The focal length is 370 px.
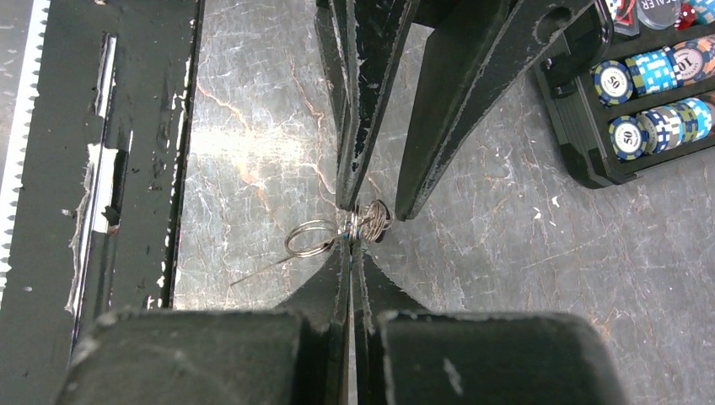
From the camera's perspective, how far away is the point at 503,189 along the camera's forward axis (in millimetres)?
354

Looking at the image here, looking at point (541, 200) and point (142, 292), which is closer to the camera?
point (142, 292)

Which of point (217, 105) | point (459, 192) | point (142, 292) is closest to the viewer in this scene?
point (142, 292)

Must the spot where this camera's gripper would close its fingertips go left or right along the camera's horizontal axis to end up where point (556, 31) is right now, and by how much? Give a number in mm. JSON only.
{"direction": "right", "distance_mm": 54}

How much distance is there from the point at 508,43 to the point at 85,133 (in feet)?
1.08

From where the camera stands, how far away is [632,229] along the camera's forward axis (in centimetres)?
37.3

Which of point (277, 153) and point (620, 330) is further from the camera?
point (620, 330)

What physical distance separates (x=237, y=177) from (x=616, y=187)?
0.38 meters

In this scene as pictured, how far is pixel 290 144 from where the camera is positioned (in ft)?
1.07

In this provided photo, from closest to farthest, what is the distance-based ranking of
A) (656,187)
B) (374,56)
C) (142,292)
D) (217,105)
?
(374,56) → (142,292) → (217,105) → (656,187)

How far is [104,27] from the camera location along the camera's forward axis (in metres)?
0.31

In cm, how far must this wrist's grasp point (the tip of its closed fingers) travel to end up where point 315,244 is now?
17.5

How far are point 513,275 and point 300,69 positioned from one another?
10.97 inches

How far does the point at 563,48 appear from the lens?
31.3cm

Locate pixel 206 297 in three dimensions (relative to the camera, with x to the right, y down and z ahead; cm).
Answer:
(-12.4, 7.8, 30.1)

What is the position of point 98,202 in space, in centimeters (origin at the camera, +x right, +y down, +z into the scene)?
(-20.9, -0.1, 29.3)

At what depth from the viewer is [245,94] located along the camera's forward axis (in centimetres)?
32.4

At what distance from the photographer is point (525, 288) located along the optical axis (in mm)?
347

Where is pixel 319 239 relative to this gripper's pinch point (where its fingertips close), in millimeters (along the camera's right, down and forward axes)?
(-30, 14, 171)

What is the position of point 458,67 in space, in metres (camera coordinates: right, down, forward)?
(0.032, -0.042, 0.112)

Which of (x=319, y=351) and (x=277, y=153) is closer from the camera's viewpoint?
(x=319, y=351)

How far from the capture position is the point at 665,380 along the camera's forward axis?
0.36 metres

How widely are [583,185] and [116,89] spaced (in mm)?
427

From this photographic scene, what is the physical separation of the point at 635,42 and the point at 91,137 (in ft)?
1.58

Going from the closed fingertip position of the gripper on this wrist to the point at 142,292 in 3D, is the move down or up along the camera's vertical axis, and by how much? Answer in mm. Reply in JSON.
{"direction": "down", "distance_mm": 55}

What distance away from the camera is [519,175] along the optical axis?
0.36 metres

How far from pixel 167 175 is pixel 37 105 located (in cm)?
11.4
